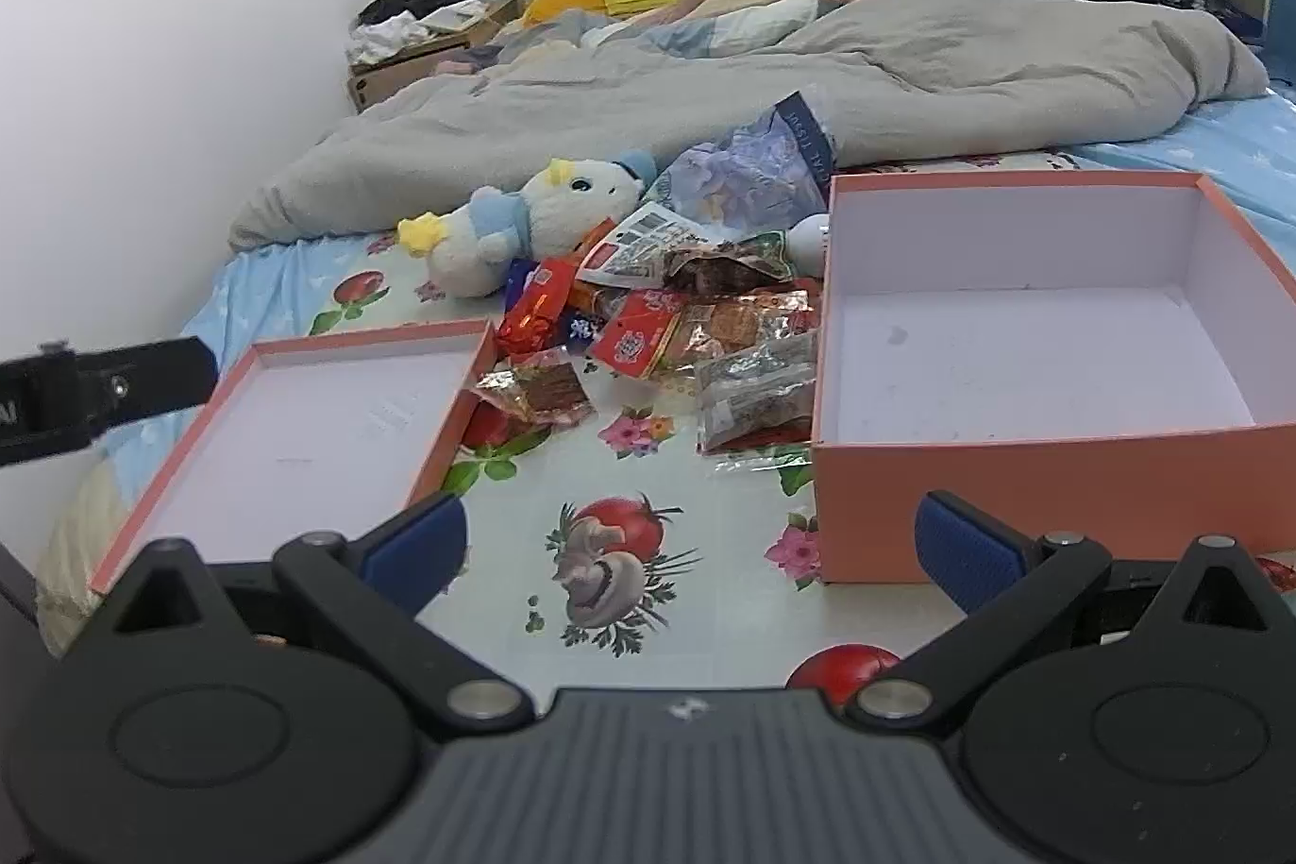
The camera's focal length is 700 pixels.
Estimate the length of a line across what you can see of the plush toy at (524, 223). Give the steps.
Actual size ~ 26.5 cm
Edges: (428, 265), (654, 167)
Apparent size = sqrt((654 - 428)**2 + (265 - 167)**2) = 246 px
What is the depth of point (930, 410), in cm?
49.1
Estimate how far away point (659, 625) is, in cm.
39.0
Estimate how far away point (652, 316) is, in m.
0.587
